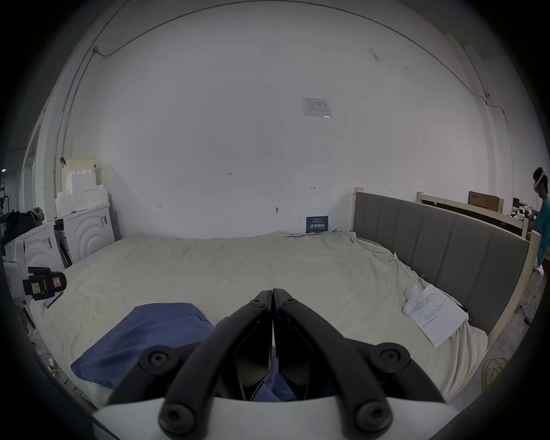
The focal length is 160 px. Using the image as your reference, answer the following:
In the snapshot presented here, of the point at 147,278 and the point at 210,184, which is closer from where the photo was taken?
the point at 147,278

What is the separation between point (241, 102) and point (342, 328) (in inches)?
55.98

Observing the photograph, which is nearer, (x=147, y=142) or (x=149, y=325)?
(x=149, y=325)

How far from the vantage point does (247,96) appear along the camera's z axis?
99.0 cm

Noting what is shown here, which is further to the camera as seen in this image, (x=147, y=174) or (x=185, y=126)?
(x=147, y=174)

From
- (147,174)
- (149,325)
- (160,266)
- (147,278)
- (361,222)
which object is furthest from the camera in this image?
(147,174)

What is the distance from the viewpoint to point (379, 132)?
1088 mm

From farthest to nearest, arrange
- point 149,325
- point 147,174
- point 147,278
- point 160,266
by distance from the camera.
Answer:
1. point 147,174
2. point 160,266
3. point 147,278
4. point 149,325

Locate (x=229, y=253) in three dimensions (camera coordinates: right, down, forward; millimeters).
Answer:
(-257, 188, 886)

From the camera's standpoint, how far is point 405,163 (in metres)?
1.157

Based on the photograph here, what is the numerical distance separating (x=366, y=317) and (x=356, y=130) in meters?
1.295

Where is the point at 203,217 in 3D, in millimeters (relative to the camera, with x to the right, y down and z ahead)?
(-558, -22, 1192)

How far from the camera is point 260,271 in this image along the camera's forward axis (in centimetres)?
68.8

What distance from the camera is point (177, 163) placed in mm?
1082

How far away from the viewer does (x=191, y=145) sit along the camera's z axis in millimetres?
1057

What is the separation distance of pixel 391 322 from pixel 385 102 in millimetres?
1678

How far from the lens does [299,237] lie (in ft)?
3.626

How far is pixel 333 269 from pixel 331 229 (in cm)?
64.9

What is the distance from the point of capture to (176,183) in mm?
1119

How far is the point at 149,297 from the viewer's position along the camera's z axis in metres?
0.459

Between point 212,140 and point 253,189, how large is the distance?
487 mm

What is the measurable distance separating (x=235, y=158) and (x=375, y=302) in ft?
3.830

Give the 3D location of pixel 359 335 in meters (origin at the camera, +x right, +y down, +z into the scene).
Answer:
(0.229, 0.314, 0.335)
